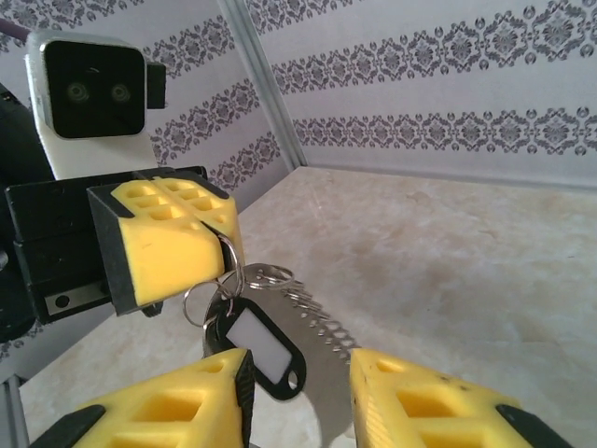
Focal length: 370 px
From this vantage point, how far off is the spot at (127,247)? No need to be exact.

approximately 13 centimetres

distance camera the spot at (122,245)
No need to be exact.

approximately 14 centimetres

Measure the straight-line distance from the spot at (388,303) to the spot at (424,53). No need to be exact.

approximately 39 centimetres

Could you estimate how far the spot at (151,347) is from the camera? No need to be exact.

approximately 56 centimetres

